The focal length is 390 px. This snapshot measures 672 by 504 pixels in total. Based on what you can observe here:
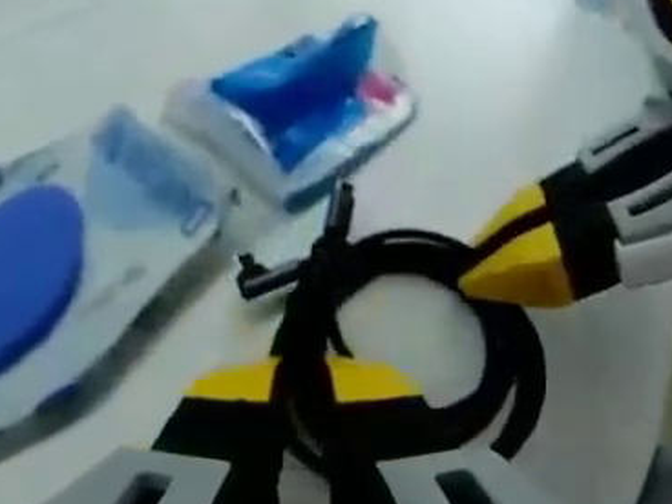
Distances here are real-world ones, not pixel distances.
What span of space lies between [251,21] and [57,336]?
0.294m

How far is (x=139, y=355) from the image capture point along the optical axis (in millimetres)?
124

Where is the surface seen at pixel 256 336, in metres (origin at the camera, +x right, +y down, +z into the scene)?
(-0.029, 0.032, 0.140)

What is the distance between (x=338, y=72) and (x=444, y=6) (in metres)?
0.335

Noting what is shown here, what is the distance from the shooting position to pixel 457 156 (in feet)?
0.744

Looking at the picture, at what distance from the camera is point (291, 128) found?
0.637ft

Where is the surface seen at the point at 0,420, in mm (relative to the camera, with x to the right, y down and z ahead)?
(-109, 64, 85)

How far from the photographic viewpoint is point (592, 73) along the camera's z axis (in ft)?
1.381

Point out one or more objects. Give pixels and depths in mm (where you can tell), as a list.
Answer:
- white bench (64,39): 231 mm
- coiled black cable (430,335)

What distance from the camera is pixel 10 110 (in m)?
0.173

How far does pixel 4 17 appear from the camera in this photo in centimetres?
24.6

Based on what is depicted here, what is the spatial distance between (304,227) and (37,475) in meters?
0.153

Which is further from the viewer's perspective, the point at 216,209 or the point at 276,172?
the point at 276,172

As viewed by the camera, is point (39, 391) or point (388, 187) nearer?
point (39, 391)

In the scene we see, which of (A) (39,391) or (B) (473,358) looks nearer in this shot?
(A) (39,391)

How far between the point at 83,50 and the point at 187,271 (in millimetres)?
225

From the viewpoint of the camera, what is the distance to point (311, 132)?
19.8 cm

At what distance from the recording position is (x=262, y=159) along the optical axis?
0.541ft
